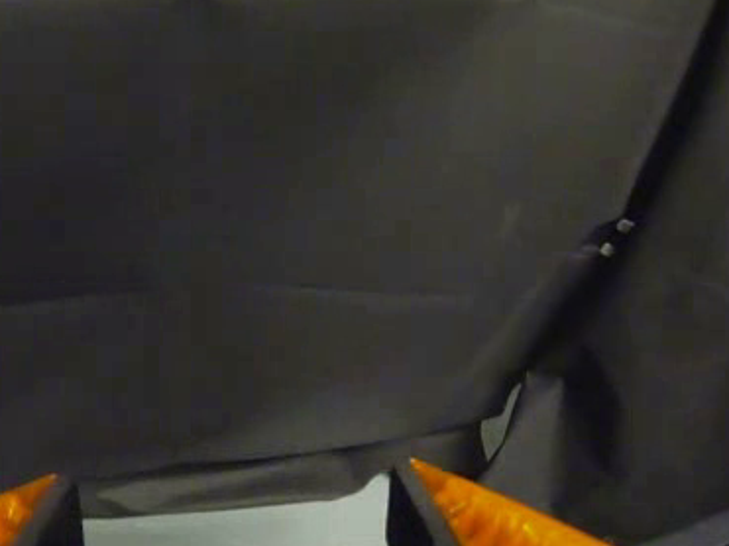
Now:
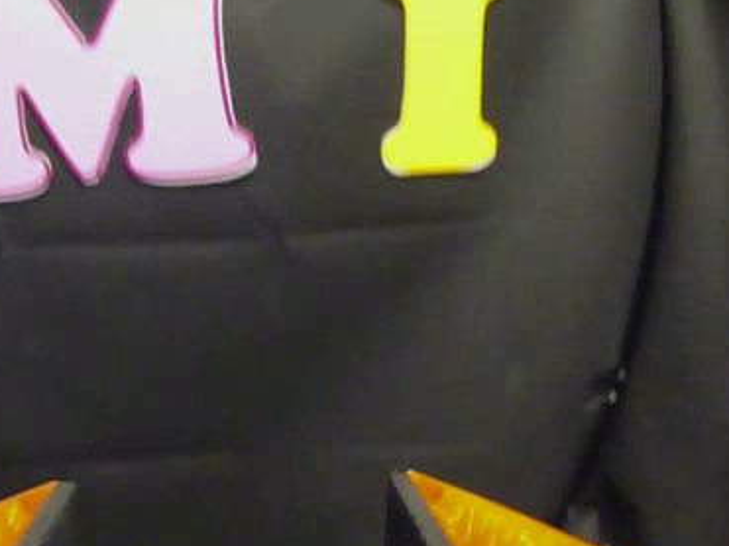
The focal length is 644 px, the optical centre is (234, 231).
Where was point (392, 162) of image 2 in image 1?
out of view
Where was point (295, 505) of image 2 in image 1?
[202, 367]
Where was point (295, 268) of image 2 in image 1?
[218, 40]
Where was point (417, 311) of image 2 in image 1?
[392, 117]
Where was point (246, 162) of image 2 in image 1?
out of view
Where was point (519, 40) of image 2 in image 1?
out of view
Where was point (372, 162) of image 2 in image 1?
out of view
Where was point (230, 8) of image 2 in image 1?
out of view
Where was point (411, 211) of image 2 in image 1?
out of view
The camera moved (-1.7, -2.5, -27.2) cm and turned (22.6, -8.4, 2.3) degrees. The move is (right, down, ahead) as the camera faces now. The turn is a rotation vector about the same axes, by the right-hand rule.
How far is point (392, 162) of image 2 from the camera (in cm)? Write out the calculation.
Same point in image 1: out of view, so can't triangulate
Estimated depth: about 74.8 cm
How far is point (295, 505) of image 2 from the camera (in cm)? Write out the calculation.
Same point in image 1: (202, 367)
Lens distortion: too large to triangulate
Estimated depth: about 85.6 cm
